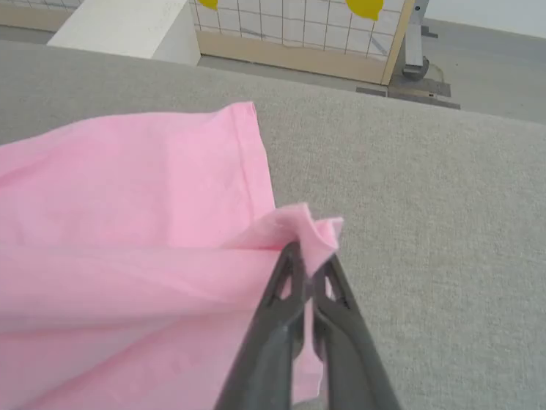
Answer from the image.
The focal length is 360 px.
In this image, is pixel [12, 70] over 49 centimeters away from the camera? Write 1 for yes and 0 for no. 0
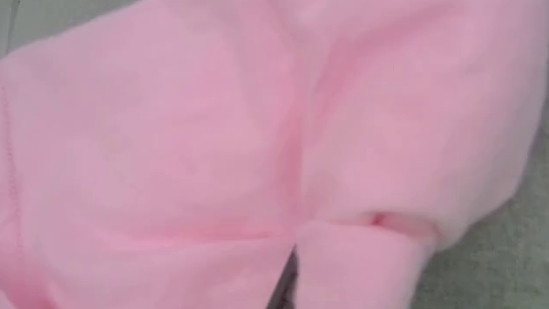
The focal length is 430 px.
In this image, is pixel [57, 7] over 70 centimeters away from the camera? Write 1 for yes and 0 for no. 0
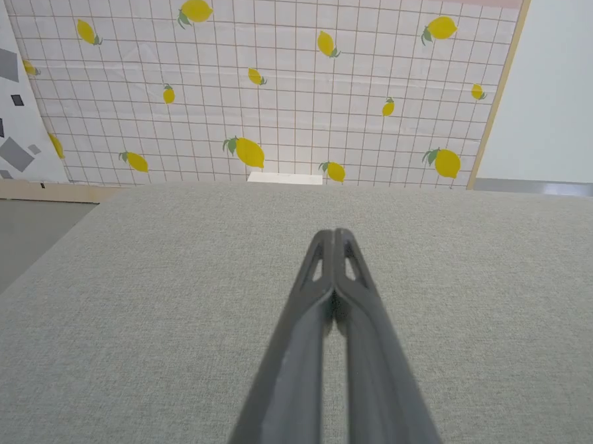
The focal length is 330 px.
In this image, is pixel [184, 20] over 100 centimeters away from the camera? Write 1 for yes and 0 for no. 0
